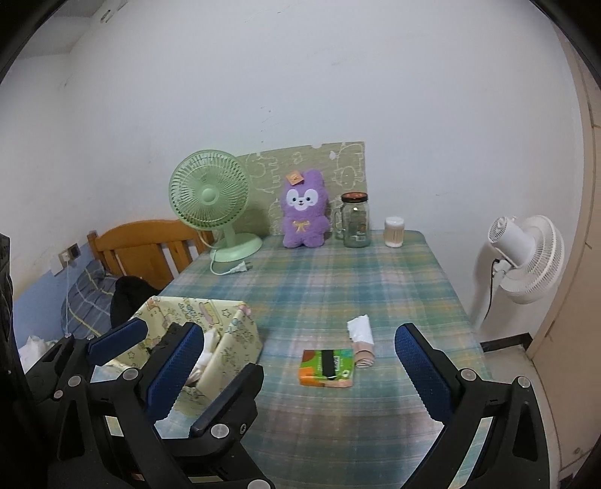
(1) Can you tell me which is farther away, the blue-green plaid cloth or the green desk fan?
Solution: The green desk fan.
(2) Determine the physical width of the purple plush. Roughly is fine.
Solution: 12 cm.
(3) What is the length of the purple plush at its widest or tallest, whichever is longer? Roughly is fine.
Solution: 22 cm.
(4) Report the depth value at the purple plush. Roughly is fine.
Solution: 63 cm.
